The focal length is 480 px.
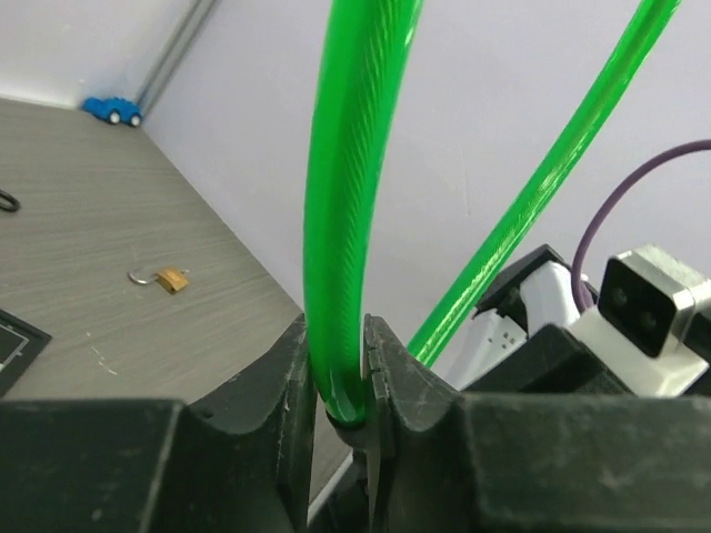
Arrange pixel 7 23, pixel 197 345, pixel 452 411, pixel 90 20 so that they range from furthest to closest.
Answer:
pixel 90 20 > pixel 7 23 > pixel 197 345 > pixel 452 411

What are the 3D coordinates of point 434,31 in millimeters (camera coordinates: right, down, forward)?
(119, -355, 726)

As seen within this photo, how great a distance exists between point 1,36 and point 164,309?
0.448 metres

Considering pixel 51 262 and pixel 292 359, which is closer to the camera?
pixel 292 359

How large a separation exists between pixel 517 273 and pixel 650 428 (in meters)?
0.562

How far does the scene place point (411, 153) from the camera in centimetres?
76.3

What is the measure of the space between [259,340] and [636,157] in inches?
22.80

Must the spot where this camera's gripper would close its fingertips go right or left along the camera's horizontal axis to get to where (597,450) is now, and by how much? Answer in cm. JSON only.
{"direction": "right", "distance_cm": 2.3}

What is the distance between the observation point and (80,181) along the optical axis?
668 mm

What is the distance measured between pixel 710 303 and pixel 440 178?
561mm

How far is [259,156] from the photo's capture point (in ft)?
2.806

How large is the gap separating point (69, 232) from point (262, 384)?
60.0 centimetres

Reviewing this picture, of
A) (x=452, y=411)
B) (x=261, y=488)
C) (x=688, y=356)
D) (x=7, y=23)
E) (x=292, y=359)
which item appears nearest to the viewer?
(x=452, y=411)

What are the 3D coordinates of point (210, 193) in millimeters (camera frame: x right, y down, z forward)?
(-270, -135, 888)

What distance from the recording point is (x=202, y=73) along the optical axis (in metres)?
0.875

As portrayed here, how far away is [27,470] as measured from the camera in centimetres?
3.1

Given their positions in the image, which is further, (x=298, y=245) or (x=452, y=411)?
(x=298, y=245)

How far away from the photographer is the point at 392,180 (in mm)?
779

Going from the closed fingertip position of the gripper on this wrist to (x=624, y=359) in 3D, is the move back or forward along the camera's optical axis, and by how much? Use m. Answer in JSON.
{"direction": "forward", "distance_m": 0.085}

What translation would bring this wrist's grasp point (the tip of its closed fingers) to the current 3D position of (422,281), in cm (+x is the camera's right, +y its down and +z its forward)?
(11.4, 0.6, 63.3)

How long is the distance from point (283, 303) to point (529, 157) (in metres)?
0.445

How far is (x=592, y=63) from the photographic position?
0.661 m

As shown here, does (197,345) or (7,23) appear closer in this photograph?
(197,345)

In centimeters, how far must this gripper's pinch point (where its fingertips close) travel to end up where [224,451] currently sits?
10.4

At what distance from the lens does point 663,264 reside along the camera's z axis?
0.741ft

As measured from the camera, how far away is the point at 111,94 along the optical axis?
2.820ft

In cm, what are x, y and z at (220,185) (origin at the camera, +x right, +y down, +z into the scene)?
(-25.2, -15.0, 88.9)
